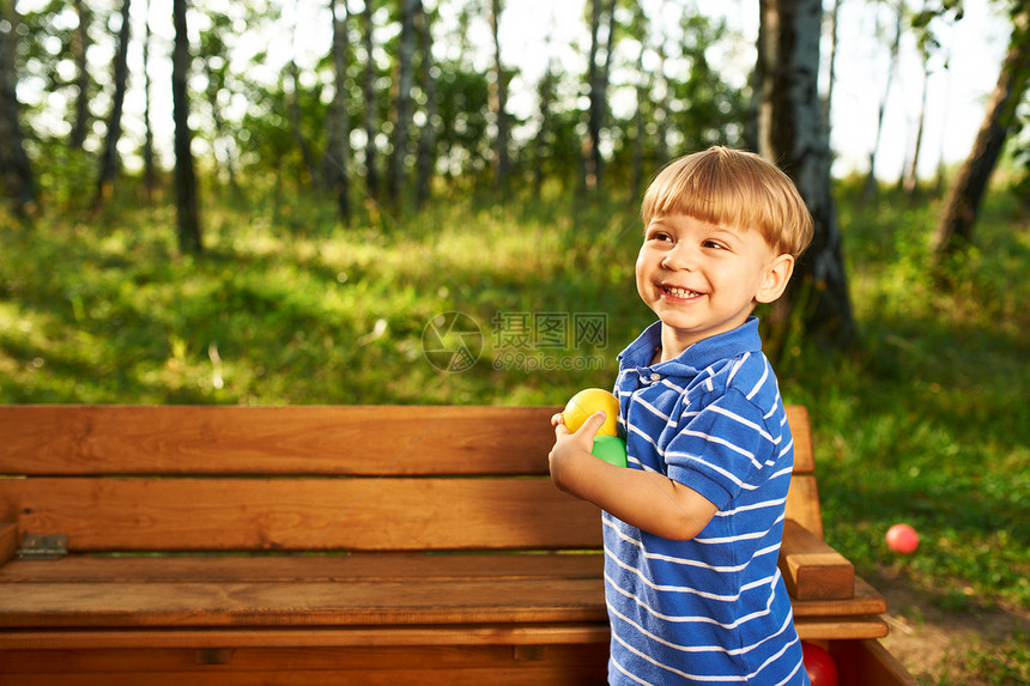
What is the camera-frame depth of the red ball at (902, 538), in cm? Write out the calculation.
Opposite edges: (885, 538), (919, 538)
Actual size across the line of sight ≈ 16.3 cm
Size in the image = 919 - 885 = 34 px
Focal length ≈ 700 px
Distance = focal length * actual size / size in the image = 700 * 16.3 / 34 = 335.6 cm
